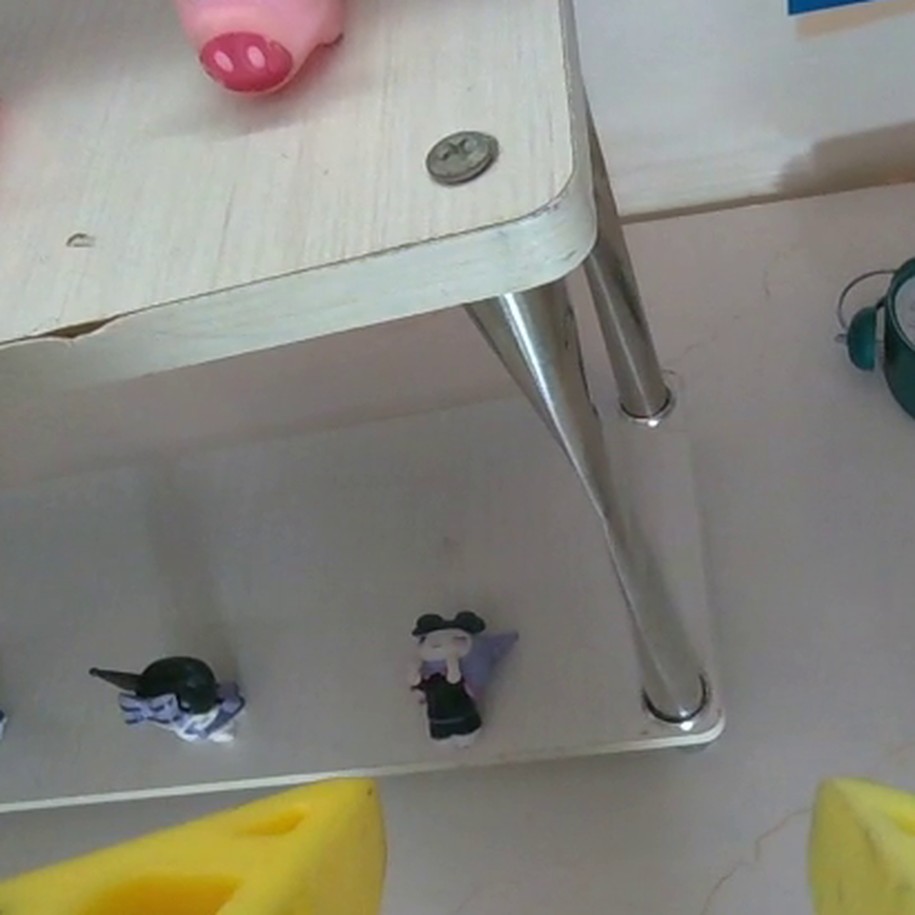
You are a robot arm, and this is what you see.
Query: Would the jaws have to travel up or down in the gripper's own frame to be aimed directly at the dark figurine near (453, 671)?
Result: down
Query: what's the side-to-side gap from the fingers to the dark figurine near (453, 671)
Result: left: 61 millimetres
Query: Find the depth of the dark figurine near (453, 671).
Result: 378 millimetres
